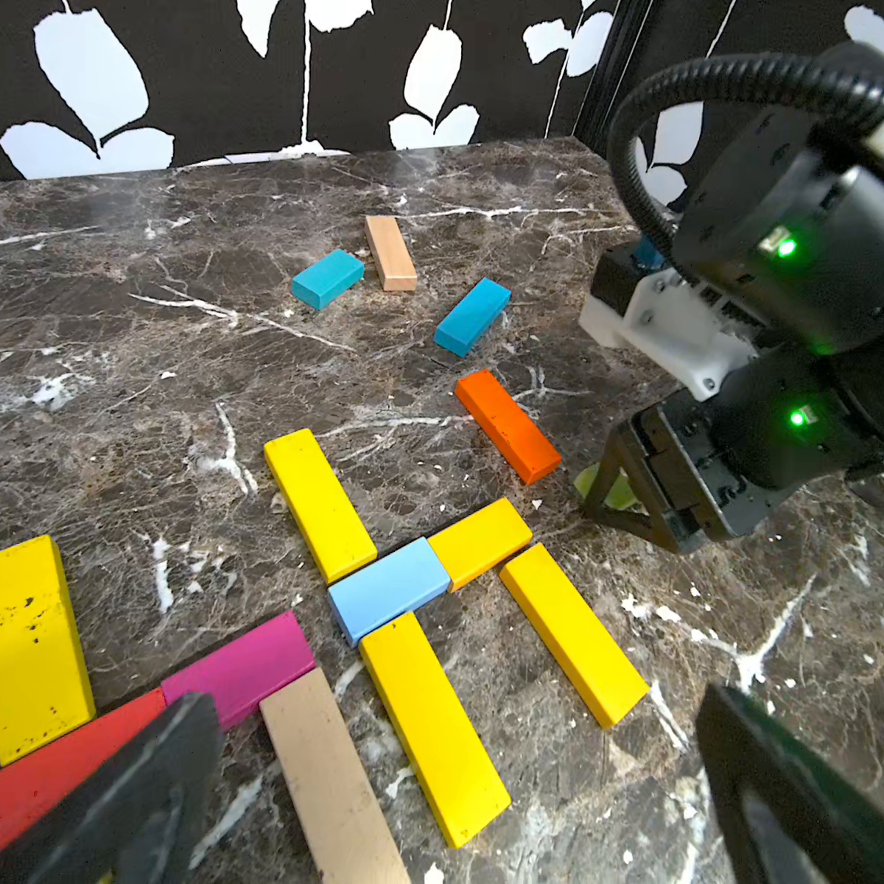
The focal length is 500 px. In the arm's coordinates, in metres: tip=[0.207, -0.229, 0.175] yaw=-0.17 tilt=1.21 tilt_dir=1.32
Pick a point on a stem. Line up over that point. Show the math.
Stem: pixel (239, 665)
Where the gripper would land: (375, 814)
Offset right in the picture ≈ -0.066 m
Offset up in the picture ≈ 0.049 m
Picture right, in the arm's axes = (cos(yaw), sin(yaw)) = (cos(-0.17), sin(-0.17)) = (0.986, -0.169)
Picture up, in the arm's axes = (-sin(yaw), cos(yaw)) = (0.169, 0.986)
Move = offset right · picture right + offset up · picture up = -0.066 · (0.986, -0.169) + 0.049 · (0.169, 0.986) = (-0.057, 0.059) m
New position = tip + move = (0.207, -0.229) + (-0.057, 0.059) = (0.150, -0.170) m
Length of the move = √((-0.057)² + 0.059²) = 0.082 m
Already lined up (within 0.02 m)? 0.082 ≥ 0.02, so no
